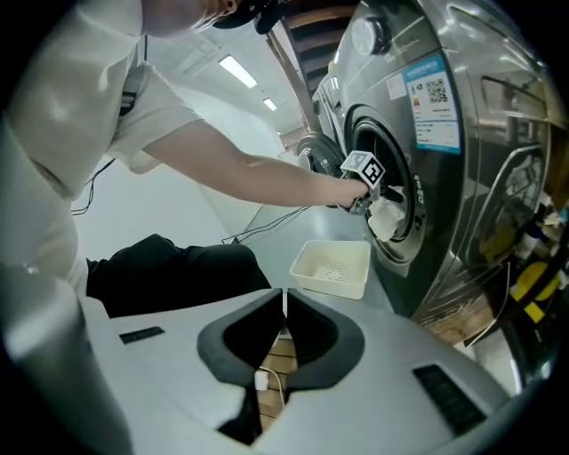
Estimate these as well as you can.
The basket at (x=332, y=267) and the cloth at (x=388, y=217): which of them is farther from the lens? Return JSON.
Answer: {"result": "basket"}
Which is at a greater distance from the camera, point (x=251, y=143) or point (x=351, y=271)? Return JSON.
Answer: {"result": "point (x=251, y=143)"}
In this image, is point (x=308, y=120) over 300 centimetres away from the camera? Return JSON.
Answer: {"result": false}
